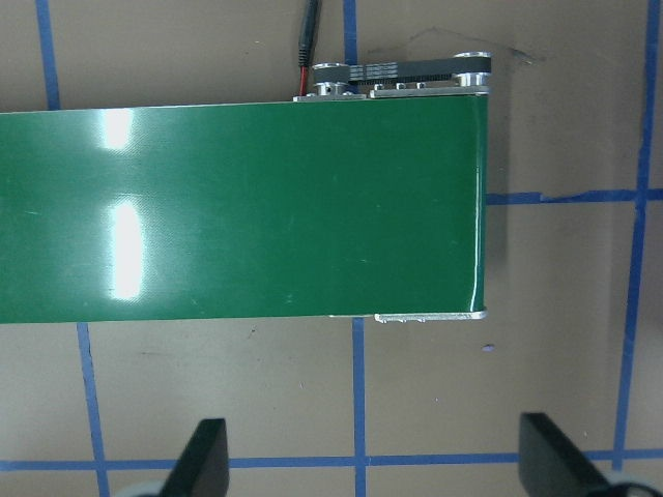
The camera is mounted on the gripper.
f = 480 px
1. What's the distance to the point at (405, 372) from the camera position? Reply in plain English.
Its depth is about 42.2cm.
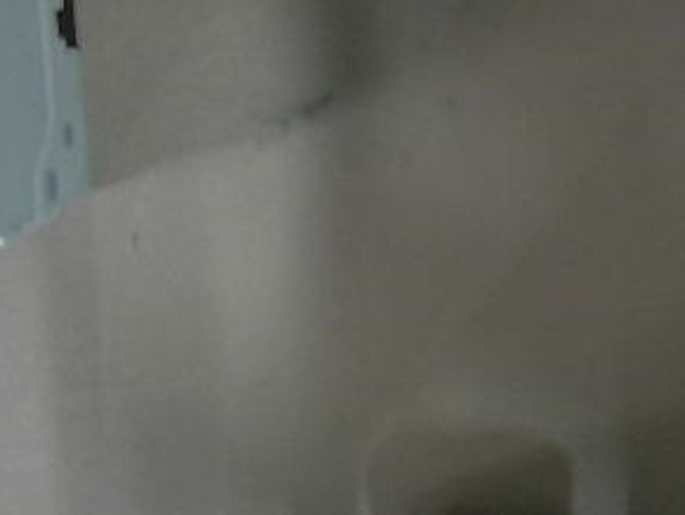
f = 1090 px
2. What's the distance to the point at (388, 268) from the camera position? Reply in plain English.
Its depth is about 15.6cm.
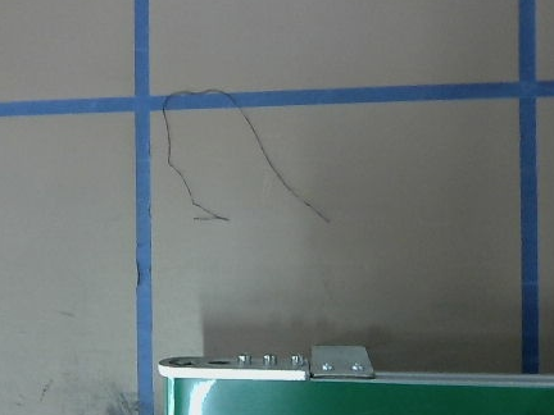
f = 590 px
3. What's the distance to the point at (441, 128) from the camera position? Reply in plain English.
Its depth is about 37.6cm.
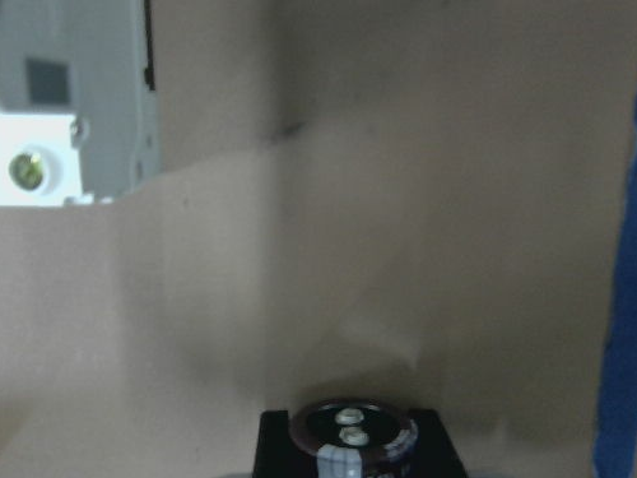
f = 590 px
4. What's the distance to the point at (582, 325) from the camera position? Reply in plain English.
Its depth is about 14.7cm.
